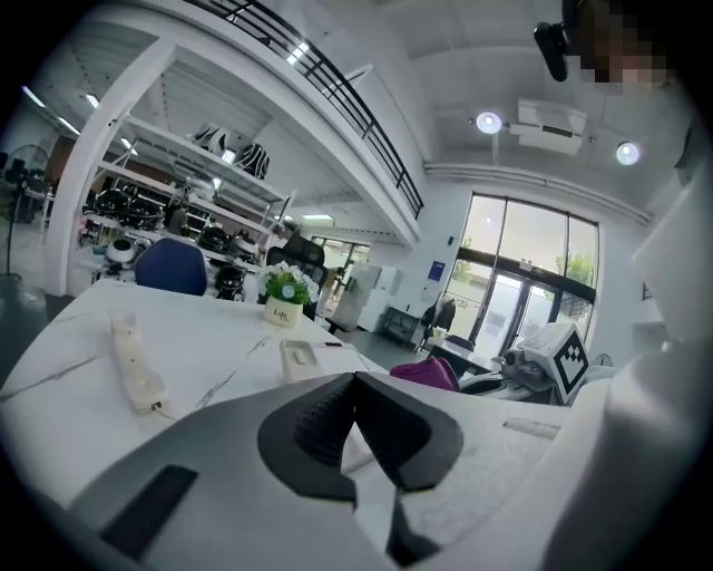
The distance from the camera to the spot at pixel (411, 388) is 3.0 in.
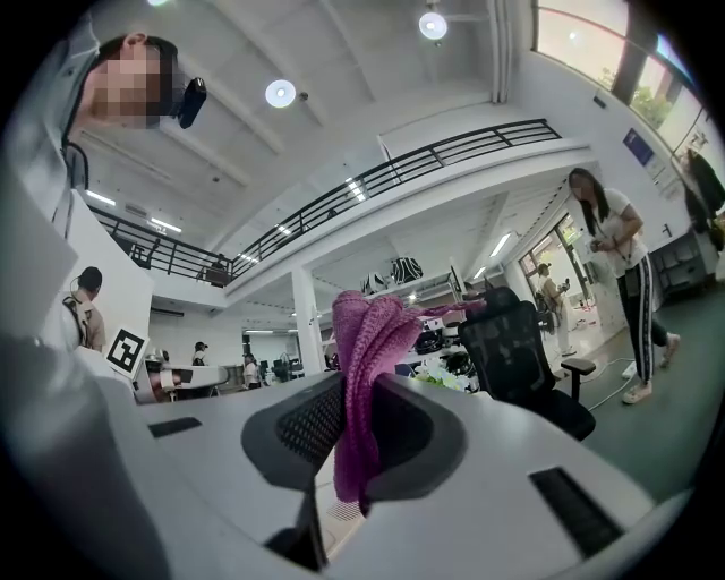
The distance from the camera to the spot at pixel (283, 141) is 140.2 in.
